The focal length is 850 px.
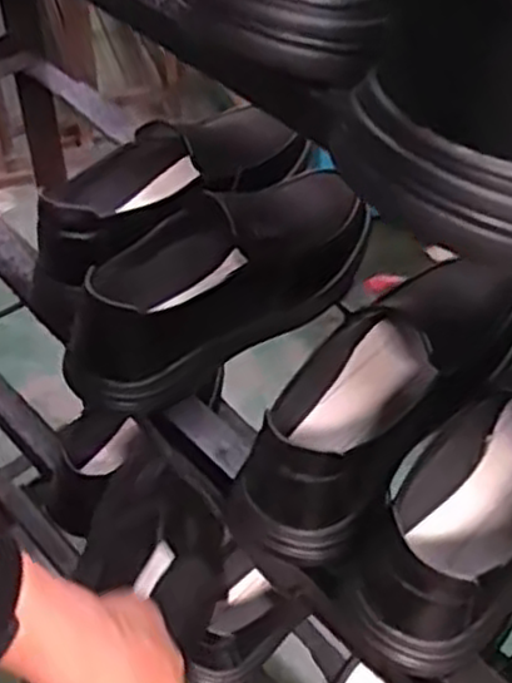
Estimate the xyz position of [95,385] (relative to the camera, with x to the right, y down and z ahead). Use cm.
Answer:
(-10.7, 2.9, 56.5)

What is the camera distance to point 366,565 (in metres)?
0.46

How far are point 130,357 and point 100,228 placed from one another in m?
0.09

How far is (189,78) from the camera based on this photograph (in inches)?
77.07

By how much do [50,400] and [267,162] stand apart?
1.00 m

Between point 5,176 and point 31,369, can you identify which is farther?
point 5,176

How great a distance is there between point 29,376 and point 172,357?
1.05 m

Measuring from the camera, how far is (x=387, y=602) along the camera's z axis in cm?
44.6

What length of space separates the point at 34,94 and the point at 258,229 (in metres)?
0.40

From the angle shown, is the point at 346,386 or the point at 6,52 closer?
the point at 346,386

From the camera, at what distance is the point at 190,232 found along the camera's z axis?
0.61 m

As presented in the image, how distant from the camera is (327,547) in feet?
1.60

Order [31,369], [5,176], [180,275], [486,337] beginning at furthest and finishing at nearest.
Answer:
[5,176]
[31,369]
[180,275]
[486,337]

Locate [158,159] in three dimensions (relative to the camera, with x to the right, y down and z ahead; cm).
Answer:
(-8.0, -14.8, 70.0)

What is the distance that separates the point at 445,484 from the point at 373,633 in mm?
107

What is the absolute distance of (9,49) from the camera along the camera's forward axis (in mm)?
846

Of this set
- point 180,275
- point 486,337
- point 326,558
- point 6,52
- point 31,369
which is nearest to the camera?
point 326,558

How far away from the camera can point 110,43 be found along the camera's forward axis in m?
2.30

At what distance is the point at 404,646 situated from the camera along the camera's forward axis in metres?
0.45

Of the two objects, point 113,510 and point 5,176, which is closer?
point 113,510

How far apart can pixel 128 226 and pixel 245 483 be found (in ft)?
0.66

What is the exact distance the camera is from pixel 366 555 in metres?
0.47

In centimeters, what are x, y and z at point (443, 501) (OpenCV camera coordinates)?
(11.3, 9.6, 51.6)
